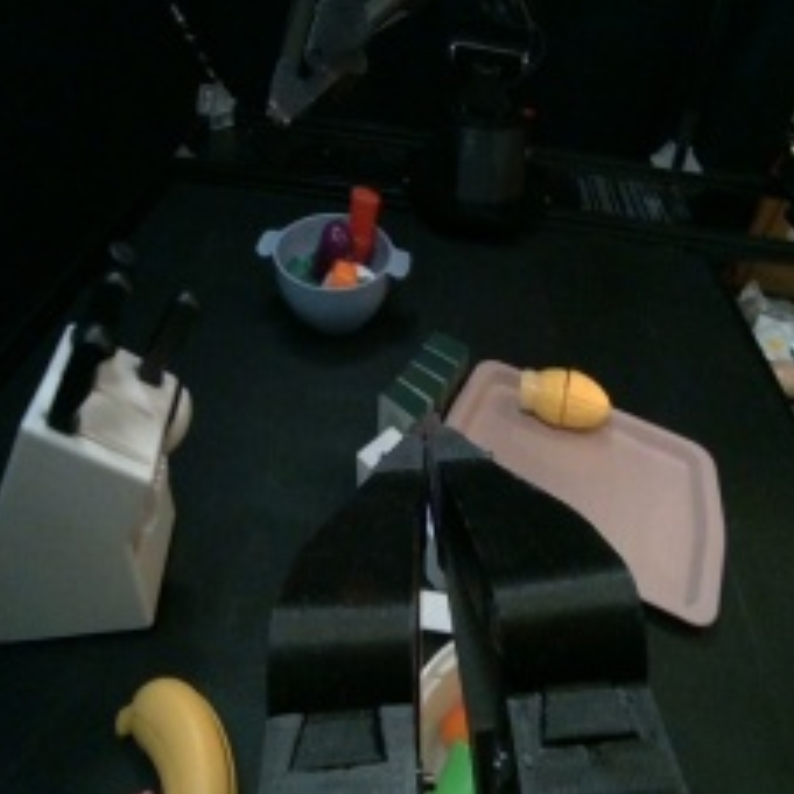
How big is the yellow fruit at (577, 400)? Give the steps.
True size ≈ 7.7 cm
Edge pixels: (519, 389), (612, 408)
Apparent size = √((612 − 519)² + (408 − 389)²) = 95 px
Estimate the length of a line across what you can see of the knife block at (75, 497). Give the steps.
True size ≈ 10.4 cm
Edge pixels: (3, 475), (170, 528)
Apparent size = √((170 − 3)² + (528 − 475)²) = 175 px
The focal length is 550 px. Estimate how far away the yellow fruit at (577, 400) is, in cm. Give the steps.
Depth = focal length × true size / apparent size = 550 × 7.7 / 95 = 44.6 cm
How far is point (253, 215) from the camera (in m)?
0.680
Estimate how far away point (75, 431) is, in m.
0.273
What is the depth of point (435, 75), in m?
0.826
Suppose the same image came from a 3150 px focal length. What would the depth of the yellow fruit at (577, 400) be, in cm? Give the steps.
Depth = focal length × true size / apparent size = 3150 × 7.7 / 95 = 255.3 cm
